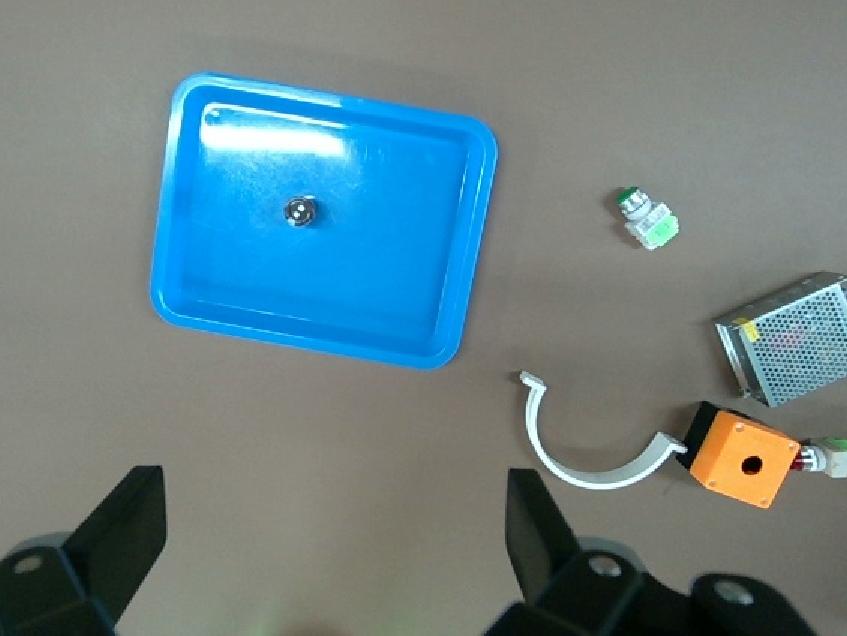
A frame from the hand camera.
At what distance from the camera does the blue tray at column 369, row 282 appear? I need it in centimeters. Around 63.6 centimeters
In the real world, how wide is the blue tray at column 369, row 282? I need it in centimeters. Around 33.2 centimeters
